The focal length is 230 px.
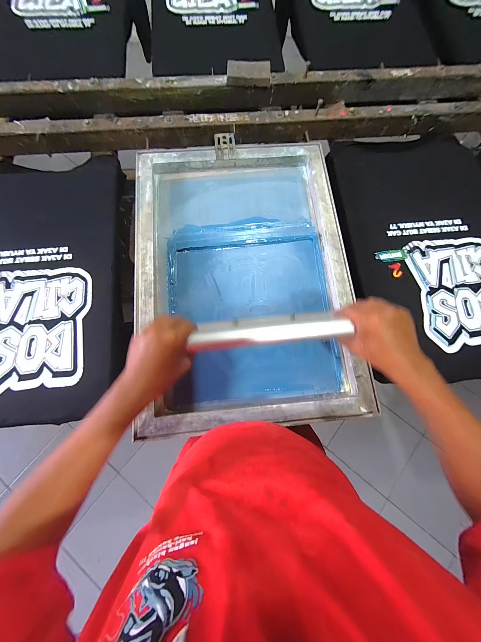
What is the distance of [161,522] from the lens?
0.280m

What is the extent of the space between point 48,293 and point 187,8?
1.009 m

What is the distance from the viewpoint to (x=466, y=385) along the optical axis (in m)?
1.448

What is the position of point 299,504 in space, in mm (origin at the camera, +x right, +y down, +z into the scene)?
(63, 194, 248)

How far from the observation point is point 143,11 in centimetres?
87.2

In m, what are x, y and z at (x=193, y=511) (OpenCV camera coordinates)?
(-0.052, 0.214, 0.262)

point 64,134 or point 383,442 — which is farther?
point 383,442

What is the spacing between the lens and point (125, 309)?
62.1 cm

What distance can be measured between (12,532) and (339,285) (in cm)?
60.9

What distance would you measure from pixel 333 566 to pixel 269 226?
1.913 ft

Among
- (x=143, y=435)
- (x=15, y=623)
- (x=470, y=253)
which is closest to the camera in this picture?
(x=15, y=623)

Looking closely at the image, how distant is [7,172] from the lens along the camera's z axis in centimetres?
60.8

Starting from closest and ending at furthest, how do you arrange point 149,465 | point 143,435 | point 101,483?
point 143,435 → point 101,483 → point 149,465

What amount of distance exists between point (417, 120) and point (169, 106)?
0.679m

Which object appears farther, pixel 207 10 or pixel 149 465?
pixel 149 465

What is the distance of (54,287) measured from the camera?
524 mm

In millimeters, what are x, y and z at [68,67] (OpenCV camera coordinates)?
(-548, -805, 743)

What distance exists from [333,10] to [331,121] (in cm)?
53.2

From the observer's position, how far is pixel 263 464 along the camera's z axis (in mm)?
303

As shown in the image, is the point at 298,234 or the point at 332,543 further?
the point at 298,234

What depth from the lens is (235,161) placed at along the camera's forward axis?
0.603 metres

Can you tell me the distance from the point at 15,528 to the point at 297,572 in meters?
0.280

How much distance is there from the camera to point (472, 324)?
53.6 centimetres
